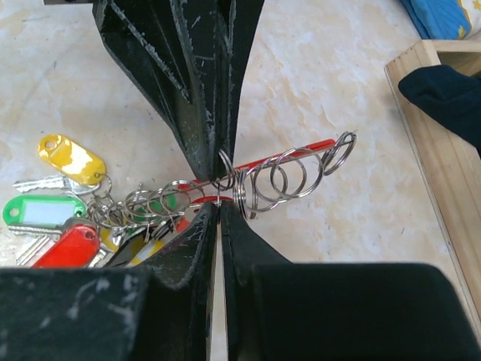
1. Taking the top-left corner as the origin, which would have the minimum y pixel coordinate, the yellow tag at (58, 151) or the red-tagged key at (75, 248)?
The yellow tag
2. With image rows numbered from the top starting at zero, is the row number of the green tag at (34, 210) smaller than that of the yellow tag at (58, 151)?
No
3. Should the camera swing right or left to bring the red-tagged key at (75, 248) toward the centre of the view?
Left
